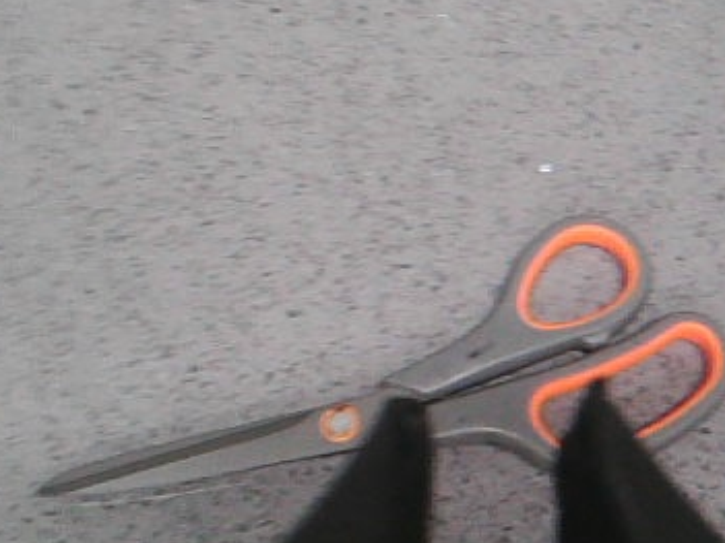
the scissors at (474, 387) lateral offset: 0.2 inches left
tool tip to the scissors at (474, 387) along axis: 6.6 inches
